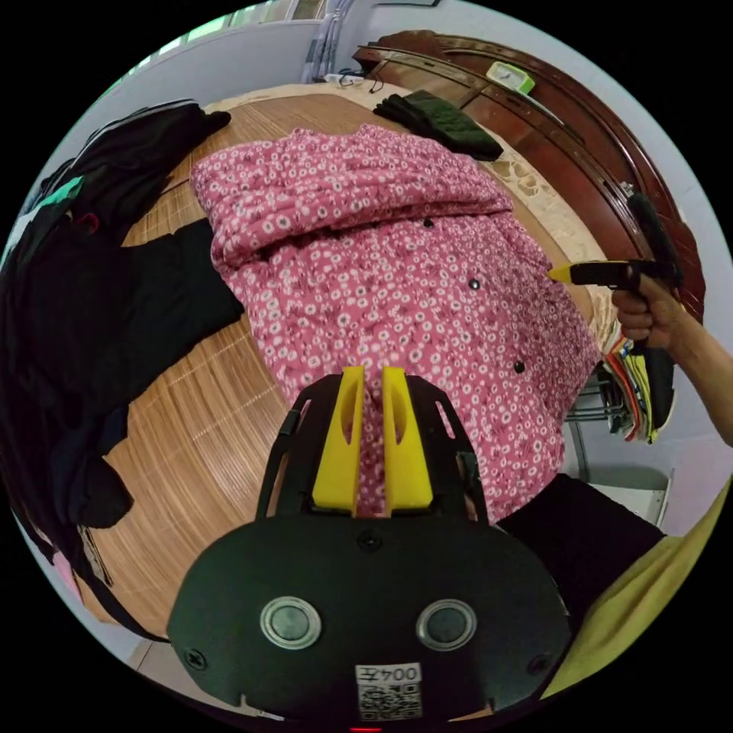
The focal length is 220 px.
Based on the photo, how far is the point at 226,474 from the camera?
19.5 centimetres

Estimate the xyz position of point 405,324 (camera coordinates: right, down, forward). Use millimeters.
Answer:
(42, -54, 233)

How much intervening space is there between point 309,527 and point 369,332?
0.196 metres

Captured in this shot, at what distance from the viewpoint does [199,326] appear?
0.204 metres

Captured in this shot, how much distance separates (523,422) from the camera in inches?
9.19

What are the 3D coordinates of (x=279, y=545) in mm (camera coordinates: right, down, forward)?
(-23, 45, 43)

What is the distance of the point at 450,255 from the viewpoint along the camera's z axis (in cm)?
26.8

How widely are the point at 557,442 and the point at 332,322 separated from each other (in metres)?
0.337

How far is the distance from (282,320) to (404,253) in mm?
176

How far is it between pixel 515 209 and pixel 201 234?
0.736m

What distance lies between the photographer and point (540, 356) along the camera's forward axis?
0.277 meters

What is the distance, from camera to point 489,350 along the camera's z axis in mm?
252

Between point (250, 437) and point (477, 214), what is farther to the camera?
point (477, 214)

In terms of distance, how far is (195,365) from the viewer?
210 mm

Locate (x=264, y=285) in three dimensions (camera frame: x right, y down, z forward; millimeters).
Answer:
(-108, -92, 200)

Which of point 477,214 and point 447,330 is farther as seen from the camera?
point 477,214

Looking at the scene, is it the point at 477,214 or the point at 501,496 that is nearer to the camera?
the point at 501,496

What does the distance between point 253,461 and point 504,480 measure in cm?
29.2

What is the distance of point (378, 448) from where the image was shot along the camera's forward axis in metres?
0.197

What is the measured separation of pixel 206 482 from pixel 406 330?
0.289m

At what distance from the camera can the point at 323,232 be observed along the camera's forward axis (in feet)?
0.776
